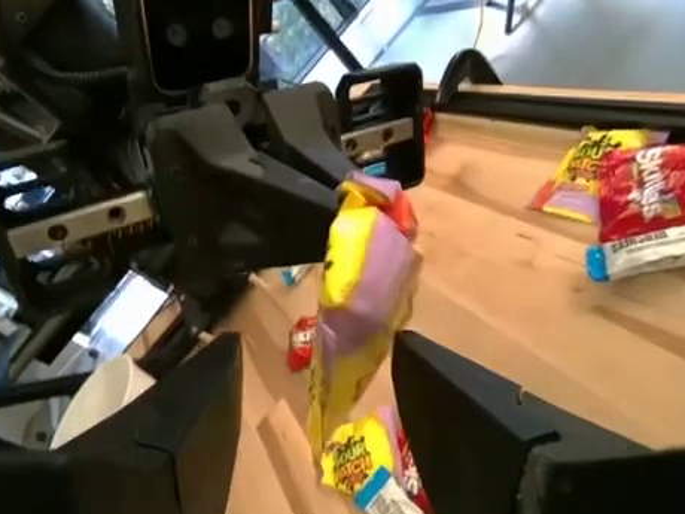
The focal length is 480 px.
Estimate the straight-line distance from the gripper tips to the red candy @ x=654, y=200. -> It measures 32.5 cm.
